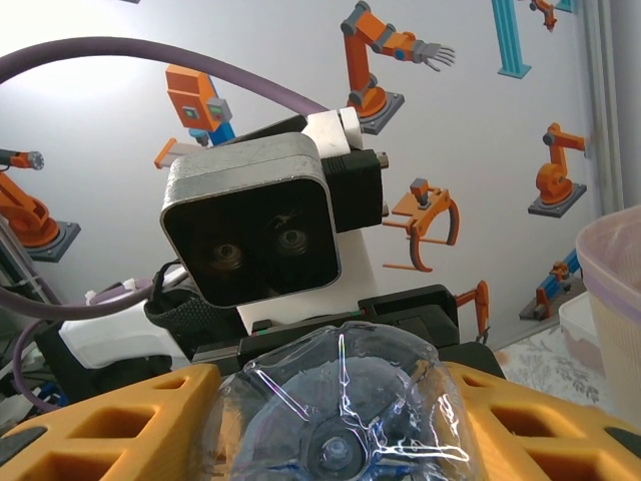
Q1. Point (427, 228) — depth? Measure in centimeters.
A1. 74.6

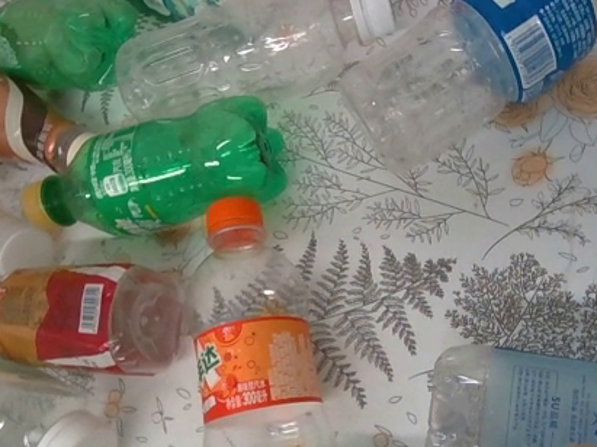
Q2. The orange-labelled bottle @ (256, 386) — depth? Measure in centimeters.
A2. 25.1

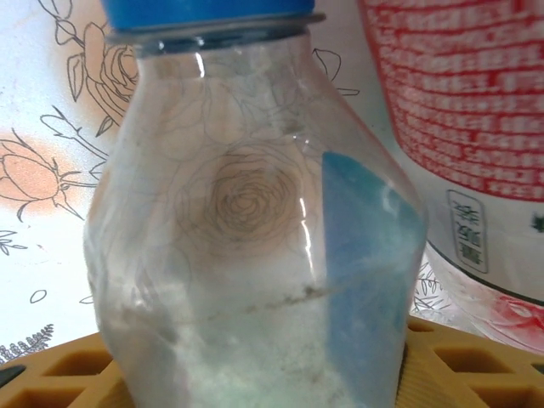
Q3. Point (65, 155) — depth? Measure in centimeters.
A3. 8.1

